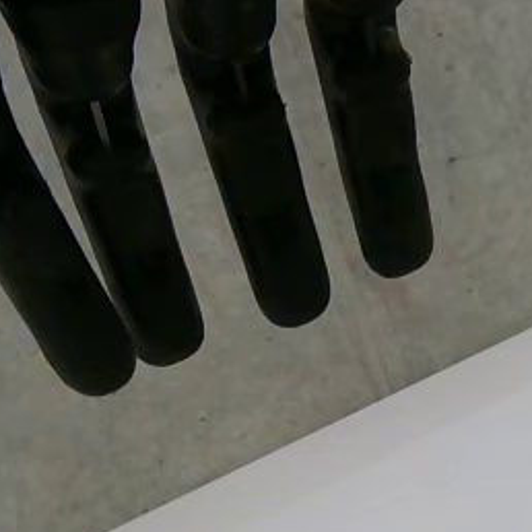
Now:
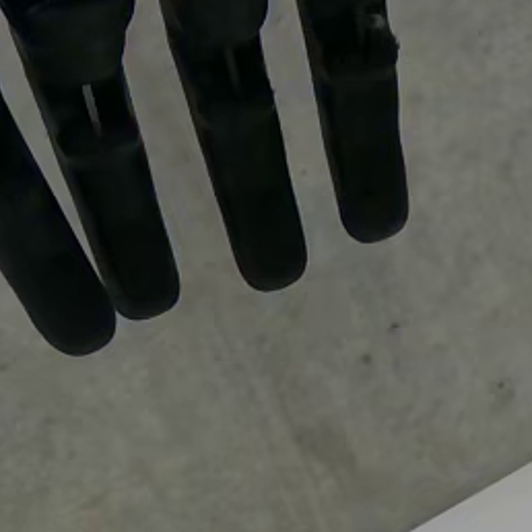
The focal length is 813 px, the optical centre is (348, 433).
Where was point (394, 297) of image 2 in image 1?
[454, 130]
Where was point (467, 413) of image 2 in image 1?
[517, 252]
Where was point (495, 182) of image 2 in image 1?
out of view
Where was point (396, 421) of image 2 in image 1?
[448, 255]
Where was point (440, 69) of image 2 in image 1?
out of view
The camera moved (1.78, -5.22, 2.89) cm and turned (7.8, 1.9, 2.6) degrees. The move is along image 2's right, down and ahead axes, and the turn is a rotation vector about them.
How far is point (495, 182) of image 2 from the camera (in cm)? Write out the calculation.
Match in image 1: out of view, so can't triangulate
Depth ≈ 75.8 cm
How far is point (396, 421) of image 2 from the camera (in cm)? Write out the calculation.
Match in image 1: (448, 255)
Lens distortion: small
Without the rotation = (448, 255) rotated by (-7.8, -1.9, -2.6) degrees = (413, 365)
Parallax in y = 365 − 421 = -56 px
Pixels from centre = 365 − 433 = -68 px
Depth = (focal length × move down − pixels from centre × move ahead) / parallax = (813 × (-5.22) − (-68) × 2.89) / (-56) = (-4243.86 − (-196.52)) / (-56) = -4047.34 / (-56) = 72.3 cm
